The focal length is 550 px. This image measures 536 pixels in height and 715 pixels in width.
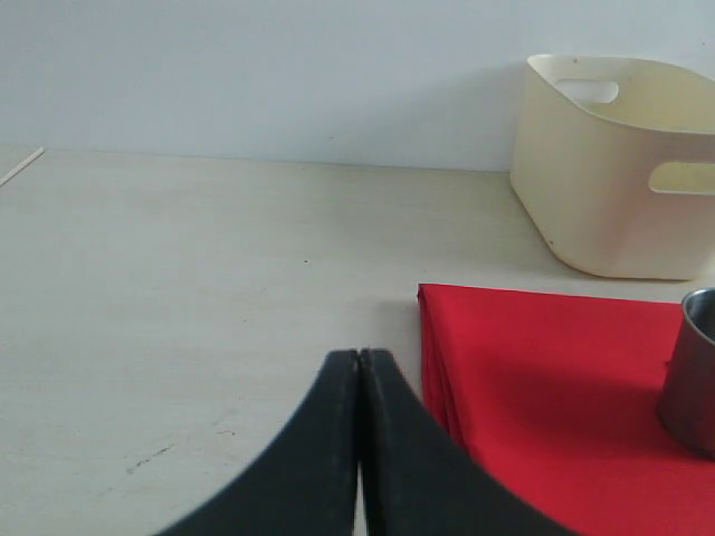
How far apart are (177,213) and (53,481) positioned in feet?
0.99

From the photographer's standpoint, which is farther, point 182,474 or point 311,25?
point 311,25

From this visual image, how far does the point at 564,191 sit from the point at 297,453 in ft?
1.59

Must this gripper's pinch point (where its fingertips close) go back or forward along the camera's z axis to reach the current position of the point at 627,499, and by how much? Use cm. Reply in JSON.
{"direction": "forward", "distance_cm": 15.5}

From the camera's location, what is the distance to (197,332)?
405 mm

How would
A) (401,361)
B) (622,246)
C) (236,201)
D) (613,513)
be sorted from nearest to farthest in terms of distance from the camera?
(613,513)
(401,361)
(622,246)
(236,201)

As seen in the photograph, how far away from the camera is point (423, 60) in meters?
0.62

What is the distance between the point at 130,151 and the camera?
670 mm

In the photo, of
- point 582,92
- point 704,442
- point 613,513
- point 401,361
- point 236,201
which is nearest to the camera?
point 613,513

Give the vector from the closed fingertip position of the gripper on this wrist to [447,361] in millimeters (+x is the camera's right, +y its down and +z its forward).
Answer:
(56, 42, 224)

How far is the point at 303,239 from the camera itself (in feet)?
1.72

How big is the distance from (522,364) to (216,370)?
7.94 inches

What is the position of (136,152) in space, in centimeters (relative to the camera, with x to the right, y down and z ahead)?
(-26.5, -11.0, 67.1)

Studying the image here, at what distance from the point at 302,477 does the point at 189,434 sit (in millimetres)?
286

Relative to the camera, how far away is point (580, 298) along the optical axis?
0.43 metres

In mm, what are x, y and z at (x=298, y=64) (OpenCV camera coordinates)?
(-63, -201, 618)

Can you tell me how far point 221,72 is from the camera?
62.1 cm

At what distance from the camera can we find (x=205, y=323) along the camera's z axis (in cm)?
41.4

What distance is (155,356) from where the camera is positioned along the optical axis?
38.1 centimetres

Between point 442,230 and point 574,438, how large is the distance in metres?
0.28

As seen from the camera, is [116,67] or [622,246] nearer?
[622,246]

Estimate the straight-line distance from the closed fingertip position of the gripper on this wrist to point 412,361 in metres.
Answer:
0.28

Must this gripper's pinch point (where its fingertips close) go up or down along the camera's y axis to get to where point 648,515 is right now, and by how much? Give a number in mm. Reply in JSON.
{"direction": "down", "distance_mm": 100}

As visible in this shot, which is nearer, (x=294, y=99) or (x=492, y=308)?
(x=492, y=308)

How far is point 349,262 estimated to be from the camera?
495 millimetres

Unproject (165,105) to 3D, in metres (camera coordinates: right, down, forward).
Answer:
(-0.220, -0.160, 0.641)

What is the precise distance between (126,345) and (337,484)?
0.36 meters
